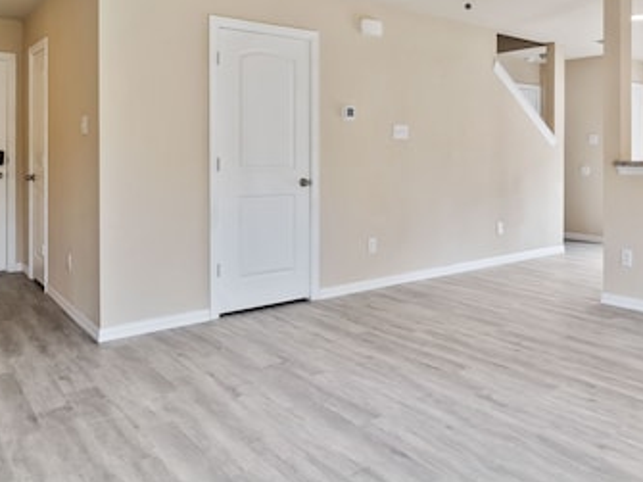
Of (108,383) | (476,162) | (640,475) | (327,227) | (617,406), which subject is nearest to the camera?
(640,475)

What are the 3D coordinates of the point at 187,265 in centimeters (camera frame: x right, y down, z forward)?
(-90, 15, 429)

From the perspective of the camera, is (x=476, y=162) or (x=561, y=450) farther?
(x=476, y=162)

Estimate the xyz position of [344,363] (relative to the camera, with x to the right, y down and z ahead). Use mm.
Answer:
(149, 685, 3449)

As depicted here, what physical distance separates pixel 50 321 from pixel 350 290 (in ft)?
7.23

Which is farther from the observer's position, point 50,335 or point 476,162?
point 476,162

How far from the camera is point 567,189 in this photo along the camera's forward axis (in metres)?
7.82

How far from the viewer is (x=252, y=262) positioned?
456 cm

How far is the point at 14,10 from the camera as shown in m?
5.56

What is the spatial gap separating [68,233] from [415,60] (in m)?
3.20

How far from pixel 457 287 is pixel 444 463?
3027mm

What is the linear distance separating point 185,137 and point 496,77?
3418 millimetres

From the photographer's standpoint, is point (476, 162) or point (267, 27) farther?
point (476, 162)

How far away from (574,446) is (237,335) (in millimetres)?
2306

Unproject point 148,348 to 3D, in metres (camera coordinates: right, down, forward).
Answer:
(-1.02, 0.63, 3.85)

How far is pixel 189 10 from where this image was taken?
4.06m

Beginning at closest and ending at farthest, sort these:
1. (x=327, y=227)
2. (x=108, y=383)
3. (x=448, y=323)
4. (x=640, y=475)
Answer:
1. (x=640, y=475)
2. (x=108, y=383)
3. (x=448, y=323)
4. (x=327, y=227)

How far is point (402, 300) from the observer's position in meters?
4.81

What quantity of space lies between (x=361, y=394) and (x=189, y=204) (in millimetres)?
1942

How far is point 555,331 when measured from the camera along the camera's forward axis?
3.87 m

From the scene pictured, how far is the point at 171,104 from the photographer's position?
4.08 m

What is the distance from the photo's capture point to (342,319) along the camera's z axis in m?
4.33

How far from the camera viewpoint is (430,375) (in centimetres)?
321
